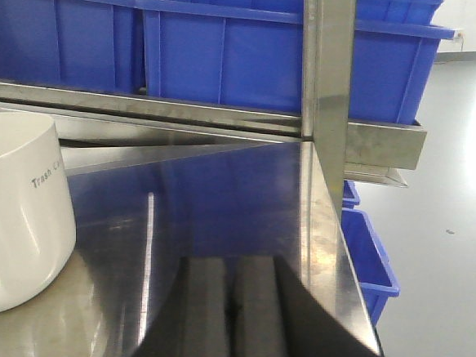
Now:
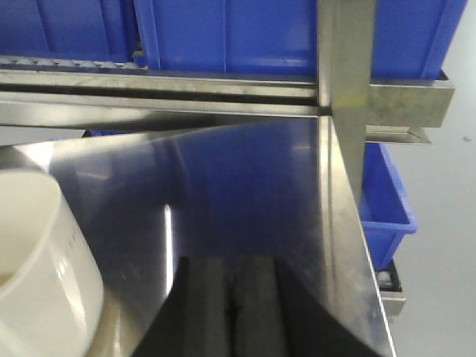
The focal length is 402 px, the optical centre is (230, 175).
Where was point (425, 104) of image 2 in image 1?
[400, 146]
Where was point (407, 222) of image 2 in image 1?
[390, 285]
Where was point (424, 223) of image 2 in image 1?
[409, 303]
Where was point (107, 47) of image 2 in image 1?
[114, 74]
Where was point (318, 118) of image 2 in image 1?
[301, 142]
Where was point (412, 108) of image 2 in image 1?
[388, 148]
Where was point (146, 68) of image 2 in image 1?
[147, 95]
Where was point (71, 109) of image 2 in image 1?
[72, 122]
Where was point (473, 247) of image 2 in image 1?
[460, 330]
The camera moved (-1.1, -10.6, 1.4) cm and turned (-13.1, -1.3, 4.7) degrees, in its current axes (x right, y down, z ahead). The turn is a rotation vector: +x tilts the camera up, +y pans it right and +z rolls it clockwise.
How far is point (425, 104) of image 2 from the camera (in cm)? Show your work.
Match in image 1: (400, 146)
Lens distortion: small
Corrected for the turn = (400, 146) rotated by (13.1, 1.3, -4.7) degrees = (412, 34)
Parallax in y = 34 - 104 = -70 px
Pixels from centre = 34 - 175 = -141 px
Depth = (focal length * move down - pixels from centre * move ahead) / parallax = (402 * (-10.6) - (-141) * 1.4) / (-70) = (-4261.2 - (-197.4)) / (-70) = -4063.8 / (-70) = 58.1 cm
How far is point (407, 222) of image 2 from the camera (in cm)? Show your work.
Match in image 1: (390, 285)
Lens distortion: small
Corrected for the turn = (390, 285) rotated by (13.1, 1.3, -4.7) degrees = (400, 178)
Parallax in y = 178 - 222 = -44 px
Pixels from centre = 178 - 175 = 3 px
Depth = (focal length * move down - pixels from centre * move ahead) / parallax = (402 * (-10.6) - 3 * 1.4) / (-44) = (-4261.2 - 4.2) / (-44) = -4265.4 / (-44) = 96.9 cm
